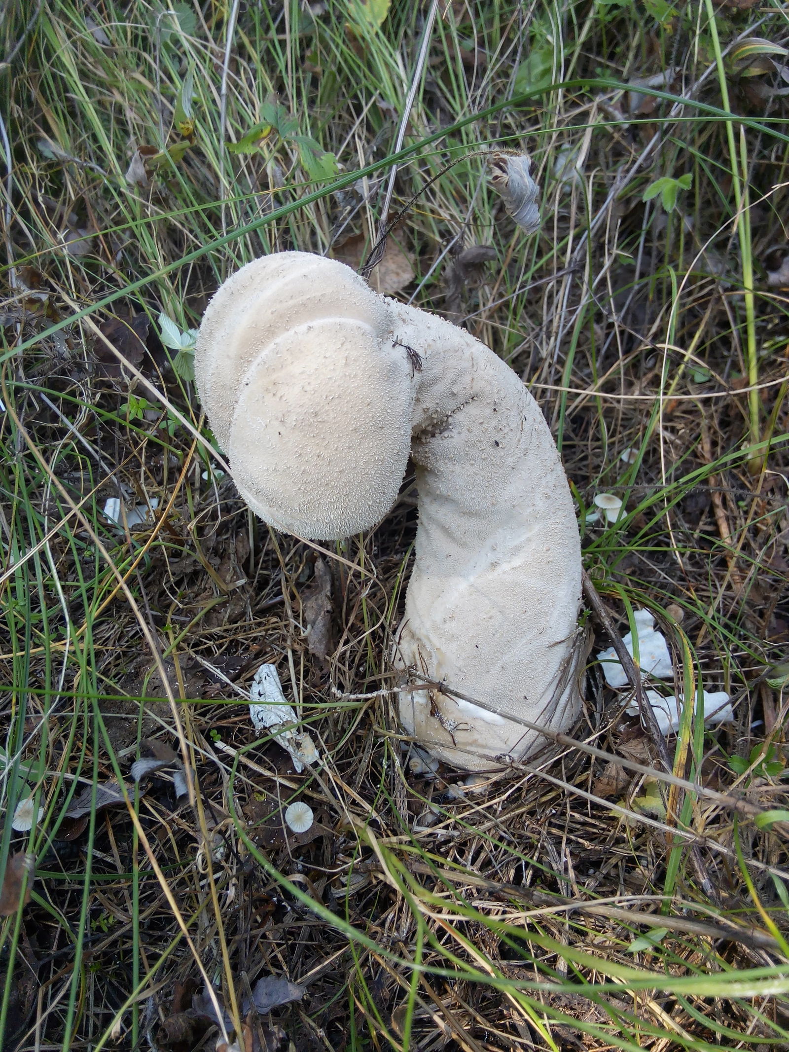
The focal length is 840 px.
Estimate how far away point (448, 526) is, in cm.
22.6
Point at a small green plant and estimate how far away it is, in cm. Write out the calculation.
Location: (289, 136)
Opposite edges: (256, 124), (339, 169)
Apparent size = √((339 - 256)² + (169 - 124)²) = 94 px
Physical size ≈ 2.8 cm
Distance from the camera = focal length × physical size / apparent size = 840 × 2.8 / 94 = 25.0 cm
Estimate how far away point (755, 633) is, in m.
0.260
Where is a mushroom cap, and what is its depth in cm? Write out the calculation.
Location: (306, 393)
Opposite edges: (270, 257), (342, 536)
Apparent size = √((342 - 270)² + (536 - 257)²) = 288 px
Physical size ≈ 6.1 cm
Distance from the camera = focal length × physical size / apparent size = 840 × 6.1 / 288 = 17.8 cm
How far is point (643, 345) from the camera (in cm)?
29.4
